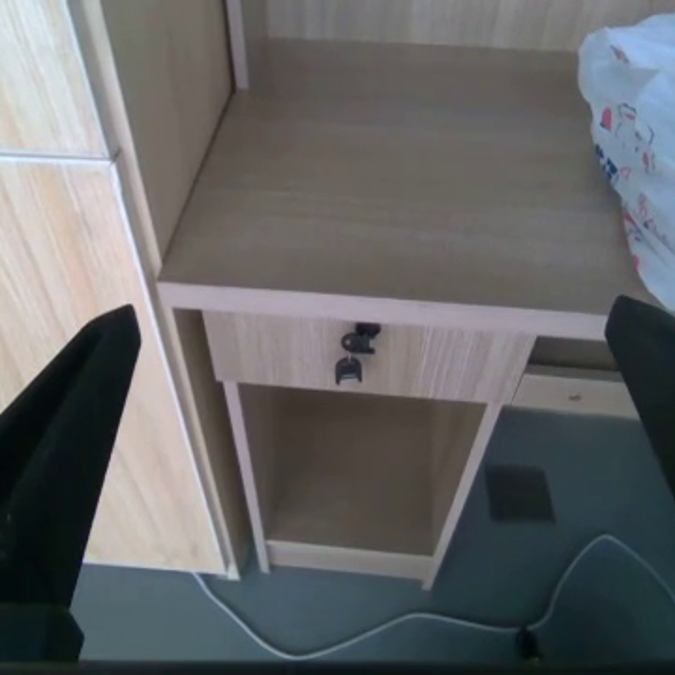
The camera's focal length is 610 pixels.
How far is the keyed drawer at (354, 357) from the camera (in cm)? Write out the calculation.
True size ≈ 29.3 cm
Endpoints: (210, 347), (522, 370)
Apparent size = √((522 - 210)² + (370 - 347)²) = 313 px
Distance = focal length × true size / apparent size = 610 × 29.3 / 313 = 57.1 cm
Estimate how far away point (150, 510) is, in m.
0.84
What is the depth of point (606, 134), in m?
0.54
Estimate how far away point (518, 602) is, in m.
1.05
